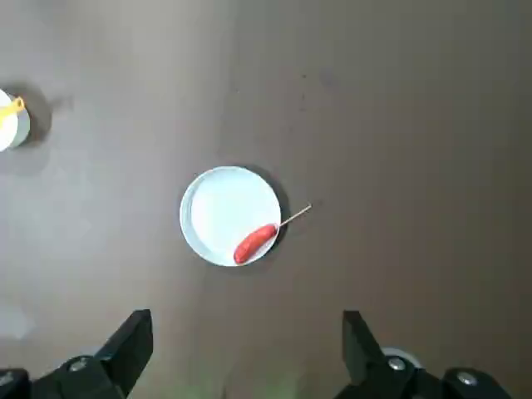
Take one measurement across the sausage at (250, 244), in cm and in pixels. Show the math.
Real size ≈ 9.6 cm
Edge pixels: (234, 259), (274, 224)
Size in pixels = sqrt((274 - 234)^2 + (259 - 224)^2) = 53 px
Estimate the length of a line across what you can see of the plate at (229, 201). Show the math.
Real size ≈ 18.1 cm
Edge pixels: (192, 248), (260, 177)
Size in pixels = sqrt((260 - 192)^2 + (248 - 177)^2) = 98 px
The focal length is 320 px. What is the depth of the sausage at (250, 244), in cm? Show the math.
Distance from the camera = focal length * real size / size in pixels = 320 * 9.6 / 53 = 58.0 cm
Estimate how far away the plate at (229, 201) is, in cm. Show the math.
Distance from the camera = focal length * real size / size in pixels = 320 * 18.1 / 98 = 59.1 cm
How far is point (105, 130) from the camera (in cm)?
58.5
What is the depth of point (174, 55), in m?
0.562
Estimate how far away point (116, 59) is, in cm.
56.7
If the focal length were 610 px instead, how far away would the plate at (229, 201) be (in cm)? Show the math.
Distance from the camera = focal length * real size / size in pixels = 610 * 18.1 / 98 = 112.7 cm
